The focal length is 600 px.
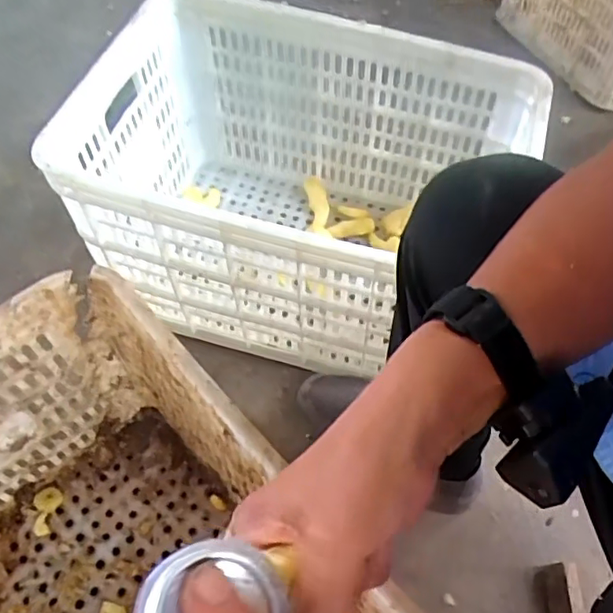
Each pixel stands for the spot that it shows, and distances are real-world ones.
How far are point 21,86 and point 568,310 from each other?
858 mm

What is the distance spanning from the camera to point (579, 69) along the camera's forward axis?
1146 mm

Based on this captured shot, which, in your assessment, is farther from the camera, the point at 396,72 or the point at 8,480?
the point at 396,72

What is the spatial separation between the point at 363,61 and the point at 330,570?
708 millimetres

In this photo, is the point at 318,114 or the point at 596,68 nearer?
the point at 318,114

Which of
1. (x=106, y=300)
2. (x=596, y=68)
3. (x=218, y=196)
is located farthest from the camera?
(x=596, y=68)

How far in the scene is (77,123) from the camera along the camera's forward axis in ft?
2.340

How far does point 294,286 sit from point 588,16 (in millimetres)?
861

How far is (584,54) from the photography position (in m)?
1.141

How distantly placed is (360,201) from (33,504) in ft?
2.057

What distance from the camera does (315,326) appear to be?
0.737m

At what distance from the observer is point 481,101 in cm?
82.1

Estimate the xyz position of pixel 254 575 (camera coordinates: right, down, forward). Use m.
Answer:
(-0.021, 0.108, 0.237)

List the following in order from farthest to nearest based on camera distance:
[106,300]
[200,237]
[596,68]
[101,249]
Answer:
1. [596,68]
2. [101,249]
3. [200,237]
4. [106,300]

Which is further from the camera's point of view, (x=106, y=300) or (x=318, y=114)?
(x=318, y=114)

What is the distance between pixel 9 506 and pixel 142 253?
33.7cm

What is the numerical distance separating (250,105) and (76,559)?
2.169ft

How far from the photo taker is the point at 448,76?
31.51 inches

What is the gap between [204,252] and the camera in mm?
679

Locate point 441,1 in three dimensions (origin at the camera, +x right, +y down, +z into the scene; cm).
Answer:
(27.5, -61.2, 125.3)

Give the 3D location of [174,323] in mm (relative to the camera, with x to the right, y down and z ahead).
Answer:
(-182, 24, 860)

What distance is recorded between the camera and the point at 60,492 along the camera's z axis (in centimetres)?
73.5

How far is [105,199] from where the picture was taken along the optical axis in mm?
637
